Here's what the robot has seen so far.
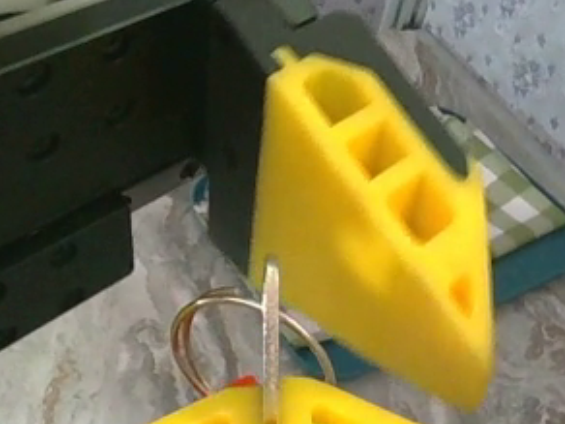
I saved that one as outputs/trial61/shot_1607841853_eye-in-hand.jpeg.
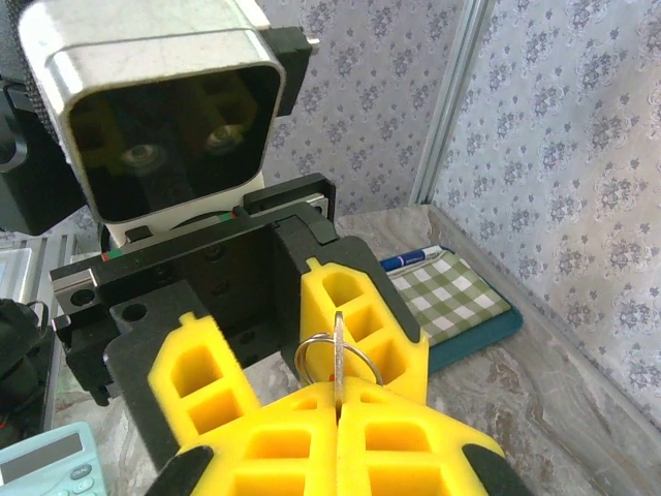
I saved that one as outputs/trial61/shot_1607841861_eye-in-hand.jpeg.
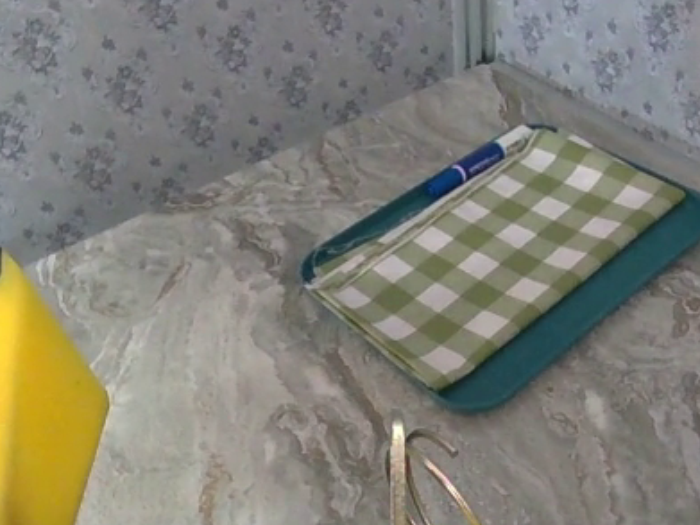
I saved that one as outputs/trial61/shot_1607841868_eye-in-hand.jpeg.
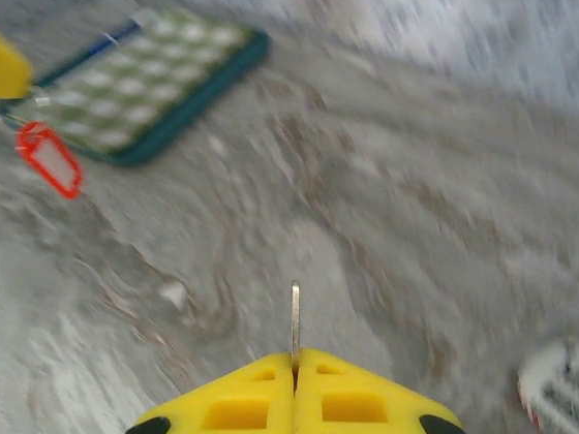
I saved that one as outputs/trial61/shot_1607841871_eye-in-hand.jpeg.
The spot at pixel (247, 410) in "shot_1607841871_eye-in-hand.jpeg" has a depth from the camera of 7 centimeters.
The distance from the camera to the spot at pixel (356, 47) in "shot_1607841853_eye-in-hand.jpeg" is 14 centimeters.
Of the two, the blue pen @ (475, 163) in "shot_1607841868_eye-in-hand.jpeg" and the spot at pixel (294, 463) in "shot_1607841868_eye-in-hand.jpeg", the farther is the blue pen @ (475, 163) in "shot_1607841868_eye-in-hand.jpeg".
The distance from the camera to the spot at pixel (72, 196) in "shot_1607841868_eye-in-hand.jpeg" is 73 centimeters.
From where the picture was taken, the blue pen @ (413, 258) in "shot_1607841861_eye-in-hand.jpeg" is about 74 centimeters away.
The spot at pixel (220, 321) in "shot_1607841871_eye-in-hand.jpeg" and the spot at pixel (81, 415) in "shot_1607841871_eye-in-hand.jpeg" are 11 centimeters apart.
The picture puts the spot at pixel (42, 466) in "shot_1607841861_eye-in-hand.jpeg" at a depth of 40 centimeters.
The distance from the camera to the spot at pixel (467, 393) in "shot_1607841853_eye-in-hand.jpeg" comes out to 13 centimeters.
